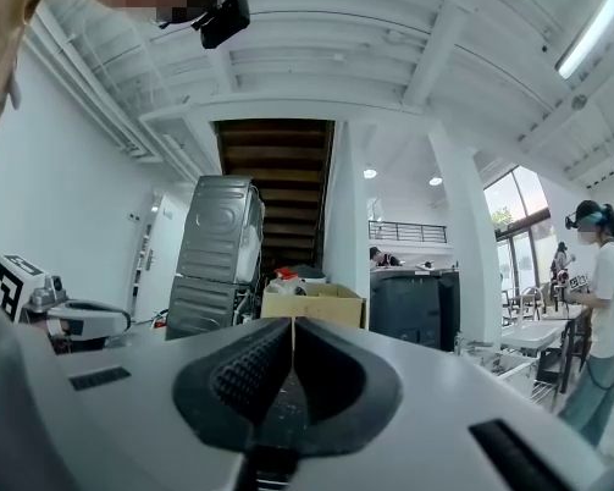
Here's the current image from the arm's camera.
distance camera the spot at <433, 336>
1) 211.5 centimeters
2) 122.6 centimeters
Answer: 2
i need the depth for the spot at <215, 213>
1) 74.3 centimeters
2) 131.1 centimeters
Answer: 2
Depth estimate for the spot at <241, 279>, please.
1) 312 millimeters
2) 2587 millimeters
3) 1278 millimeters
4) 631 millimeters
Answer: 3
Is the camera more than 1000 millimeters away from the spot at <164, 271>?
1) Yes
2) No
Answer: 1
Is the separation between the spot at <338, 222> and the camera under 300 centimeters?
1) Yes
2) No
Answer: 1
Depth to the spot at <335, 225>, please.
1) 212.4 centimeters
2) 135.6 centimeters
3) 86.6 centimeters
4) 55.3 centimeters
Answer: 1
